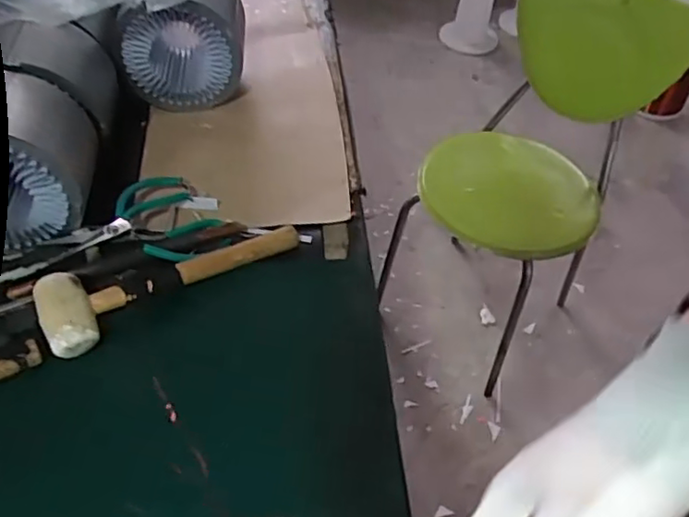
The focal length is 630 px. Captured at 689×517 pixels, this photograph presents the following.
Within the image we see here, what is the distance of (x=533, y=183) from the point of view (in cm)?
125.9

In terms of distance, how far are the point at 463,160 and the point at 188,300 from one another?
802mm

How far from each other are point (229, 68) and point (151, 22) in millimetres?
107

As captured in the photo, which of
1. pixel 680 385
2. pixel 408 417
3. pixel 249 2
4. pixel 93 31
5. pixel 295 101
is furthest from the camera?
pixel 408 417

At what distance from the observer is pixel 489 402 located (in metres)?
1.43

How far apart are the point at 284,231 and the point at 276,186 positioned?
102 mm

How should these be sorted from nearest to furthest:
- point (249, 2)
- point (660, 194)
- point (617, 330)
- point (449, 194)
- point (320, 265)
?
point (320, 265)
point (249, 2)
point (449, 194)
point (617, 330)
point (660, 194)

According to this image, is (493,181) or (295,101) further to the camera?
(493,181)

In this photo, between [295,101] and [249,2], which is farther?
[249,2]

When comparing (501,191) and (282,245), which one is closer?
(282,245)

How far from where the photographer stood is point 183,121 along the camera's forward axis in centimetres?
84.0

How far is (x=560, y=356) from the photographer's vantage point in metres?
1.50

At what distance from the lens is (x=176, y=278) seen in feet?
2.03

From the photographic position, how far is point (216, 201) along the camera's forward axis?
729mm

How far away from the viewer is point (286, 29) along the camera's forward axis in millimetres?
1008

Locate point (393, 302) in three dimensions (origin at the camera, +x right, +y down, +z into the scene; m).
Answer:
(0.126, 0.112, 1.610)

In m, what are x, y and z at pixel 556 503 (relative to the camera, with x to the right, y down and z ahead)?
(0.080, 0.093, 0.240)

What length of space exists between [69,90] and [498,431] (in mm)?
1084

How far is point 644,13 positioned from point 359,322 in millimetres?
905

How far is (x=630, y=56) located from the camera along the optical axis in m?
1.20

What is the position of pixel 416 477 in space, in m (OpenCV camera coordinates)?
(0.149, 0.456, 1.312)

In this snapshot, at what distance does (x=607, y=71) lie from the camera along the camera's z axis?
4.036 ft

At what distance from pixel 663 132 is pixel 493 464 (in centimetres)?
151.0
